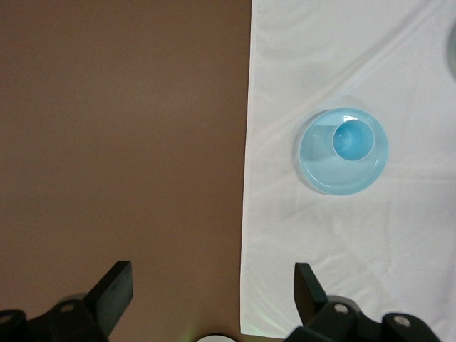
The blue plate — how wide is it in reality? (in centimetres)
19.7 centimetres
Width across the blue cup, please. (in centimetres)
The blue cup: about 8.5 centimetres.
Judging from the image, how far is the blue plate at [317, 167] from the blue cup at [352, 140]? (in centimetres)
Just about 9.0 centimetres.
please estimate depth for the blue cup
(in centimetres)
The camera is 57.9 centimetres from the blue cup.
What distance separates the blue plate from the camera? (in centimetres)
59.8 centimetres, roughly.
